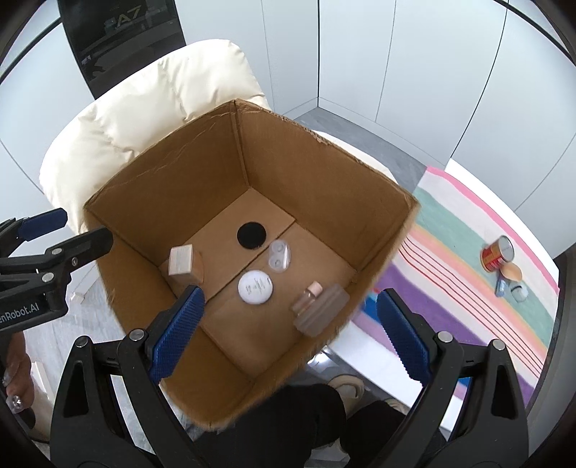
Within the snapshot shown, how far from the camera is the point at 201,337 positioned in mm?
290

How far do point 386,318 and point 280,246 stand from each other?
0.974 feet

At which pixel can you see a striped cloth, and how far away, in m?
(468, 288), 0.298 m

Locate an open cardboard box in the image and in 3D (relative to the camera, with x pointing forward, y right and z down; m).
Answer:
[324,172], at (0.271, 0.044, -0.069)

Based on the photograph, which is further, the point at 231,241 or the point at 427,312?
the point at 231,241

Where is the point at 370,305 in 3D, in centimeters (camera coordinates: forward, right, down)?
(30.1, 12.2, 11.5)

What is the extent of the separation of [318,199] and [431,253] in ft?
0.756

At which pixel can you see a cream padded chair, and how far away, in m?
[151,107], 0.330 m

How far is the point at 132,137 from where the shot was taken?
0.328m

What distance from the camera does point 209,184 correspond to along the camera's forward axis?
374mm

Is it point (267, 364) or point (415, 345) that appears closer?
point (415, 345)

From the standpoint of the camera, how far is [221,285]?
0.363m

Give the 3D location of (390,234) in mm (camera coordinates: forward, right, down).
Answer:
(248, 122, 8)

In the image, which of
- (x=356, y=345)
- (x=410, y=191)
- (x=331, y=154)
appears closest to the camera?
(x=331, y=154)

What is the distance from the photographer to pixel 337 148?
0.230 meters

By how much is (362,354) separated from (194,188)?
375 millimetres

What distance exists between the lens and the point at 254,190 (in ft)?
1.526

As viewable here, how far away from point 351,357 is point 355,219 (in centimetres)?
19.8

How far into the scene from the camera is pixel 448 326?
0.272 metres

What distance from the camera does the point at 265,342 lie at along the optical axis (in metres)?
0.319

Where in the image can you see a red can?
(496,256)
